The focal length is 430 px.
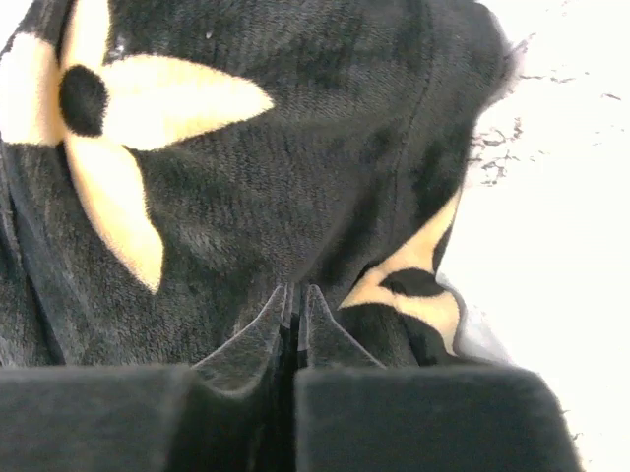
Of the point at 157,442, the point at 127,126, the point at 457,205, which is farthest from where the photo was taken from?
the point at 457,205

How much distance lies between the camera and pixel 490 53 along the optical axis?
200 mm

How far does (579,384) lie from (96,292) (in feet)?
0.771

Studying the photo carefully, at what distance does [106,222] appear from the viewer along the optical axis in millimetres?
188

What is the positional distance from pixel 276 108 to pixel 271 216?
4.7cm

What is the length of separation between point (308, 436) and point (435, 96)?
0.196 metres

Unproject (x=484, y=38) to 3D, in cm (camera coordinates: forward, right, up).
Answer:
(19.9, 8.0, 9.3)

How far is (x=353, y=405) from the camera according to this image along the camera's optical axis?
0.032m

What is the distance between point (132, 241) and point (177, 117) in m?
0.058

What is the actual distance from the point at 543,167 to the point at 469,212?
4.6 centimetres

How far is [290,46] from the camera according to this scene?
0.581 ft

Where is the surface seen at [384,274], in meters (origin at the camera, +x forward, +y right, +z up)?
(0.238, 0.039, -0.022)

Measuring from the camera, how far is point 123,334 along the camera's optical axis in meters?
0.191

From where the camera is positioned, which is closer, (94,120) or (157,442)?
(157,442)

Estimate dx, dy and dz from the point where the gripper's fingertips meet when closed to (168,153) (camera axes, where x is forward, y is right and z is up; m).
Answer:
(0.031, -0.057, 0.054)

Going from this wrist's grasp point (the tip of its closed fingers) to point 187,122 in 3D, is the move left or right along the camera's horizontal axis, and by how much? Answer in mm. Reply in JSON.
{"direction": "left", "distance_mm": 49}

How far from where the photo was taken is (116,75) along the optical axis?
174 millimetres

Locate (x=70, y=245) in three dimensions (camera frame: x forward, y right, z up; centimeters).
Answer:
(18.6, -10.7, -0.4)

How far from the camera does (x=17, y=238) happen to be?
198 millimetres

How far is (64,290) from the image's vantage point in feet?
0.631

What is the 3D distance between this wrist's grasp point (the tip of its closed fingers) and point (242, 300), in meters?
0.055

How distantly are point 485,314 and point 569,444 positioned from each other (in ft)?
0.744

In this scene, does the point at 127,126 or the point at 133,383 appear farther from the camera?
the point at 127,126

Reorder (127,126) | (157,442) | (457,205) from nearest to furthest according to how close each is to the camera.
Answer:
(157,442) < (127,126) < (457,205)

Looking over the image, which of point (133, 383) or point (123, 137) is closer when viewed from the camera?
point (133, 383)

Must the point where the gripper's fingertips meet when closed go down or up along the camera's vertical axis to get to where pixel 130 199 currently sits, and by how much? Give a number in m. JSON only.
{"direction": "up", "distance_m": 0.036}

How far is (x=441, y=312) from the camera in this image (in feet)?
0.787
